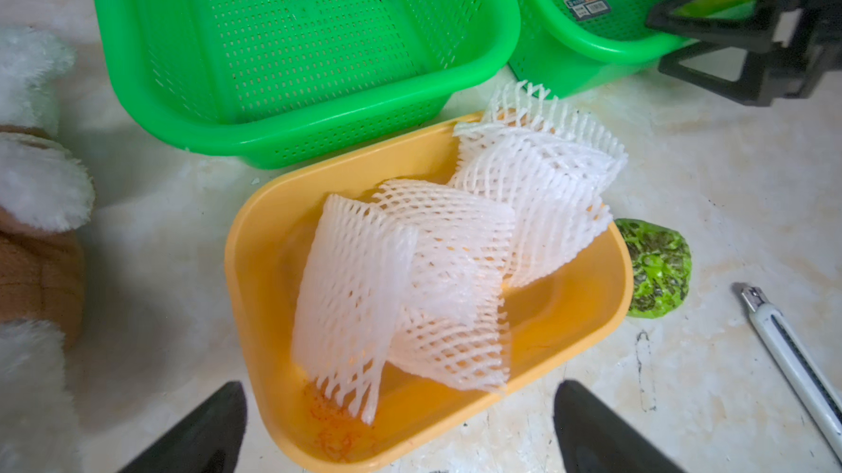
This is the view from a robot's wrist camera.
Input: What advance is still needed to bring the fingertips level with the yellow tray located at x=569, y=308? Answer in millimeters.
Output: 124 millimetres.
Input: What advance is still needed to bring the fingertips level with the green basket located at x=285, y=49? Answer in millimeters.
Output: 285 millimetres.
Input: What advance is still needed to bring the fingertips level with the plush bear? Answer in millimeters.
Output: 63 millimetres.
Input: how much sideways and how much vertical for the gripper to target the green basket located at x=285, y=49
Answer in millimeters.
Output: Left 110 millimetres, up 85 millimetres.
Input: Looking at the image, how far left or right of the fingertips is the yellow tray? Answer in millimeters.
Output: Right 128 millimetres.
